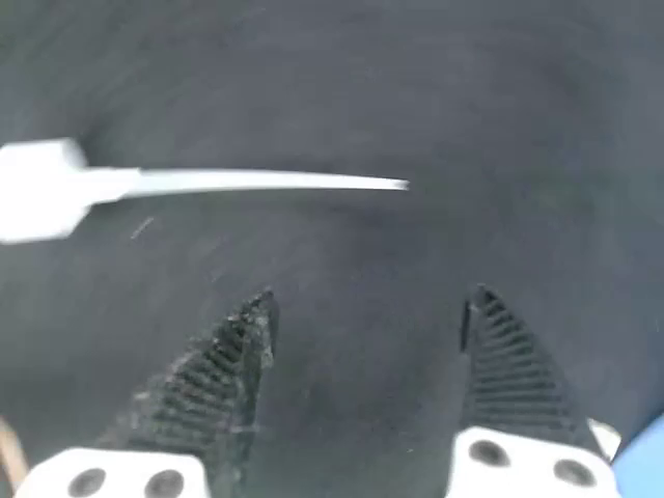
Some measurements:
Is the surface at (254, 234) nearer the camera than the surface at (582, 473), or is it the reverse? The surface at (582, 473), it seems.
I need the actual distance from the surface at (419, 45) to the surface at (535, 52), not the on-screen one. About 4.6cm.
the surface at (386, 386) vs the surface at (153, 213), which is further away the surface at (386, 386)
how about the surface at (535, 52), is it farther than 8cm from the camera yes
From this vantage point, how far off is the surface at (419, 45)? Close to 16.2cm.
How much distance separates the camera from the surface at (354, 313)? It's roughly 19.0cm from the lens.
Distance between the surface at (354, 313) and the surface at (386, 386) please Around 4.0cm.
